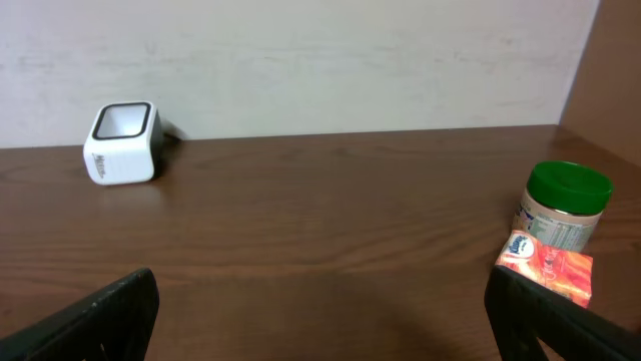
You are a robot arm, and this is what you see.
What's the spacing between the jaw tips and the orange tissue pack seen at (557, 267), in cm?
approx 30.0 centimeters

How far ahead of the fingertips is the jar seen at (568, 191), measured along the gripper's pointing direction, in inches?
Close to 7.9 inches.

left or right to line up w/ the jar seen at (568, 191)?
I'd say right.

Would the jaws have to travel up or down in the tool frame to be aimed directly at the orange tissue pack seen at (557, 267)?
Move the gripper down.

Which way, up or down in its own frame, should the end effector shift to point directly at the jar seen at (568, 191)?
You'd move down.

